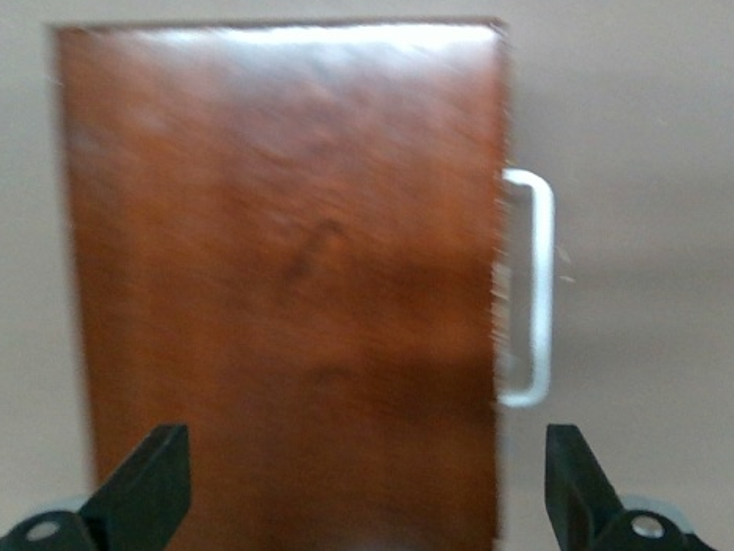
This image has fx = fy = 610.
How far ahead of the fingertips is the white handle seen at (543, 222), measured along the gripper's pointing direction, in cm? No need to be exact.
40
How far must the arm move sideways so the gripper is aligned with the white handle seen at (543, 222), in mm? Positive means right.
137
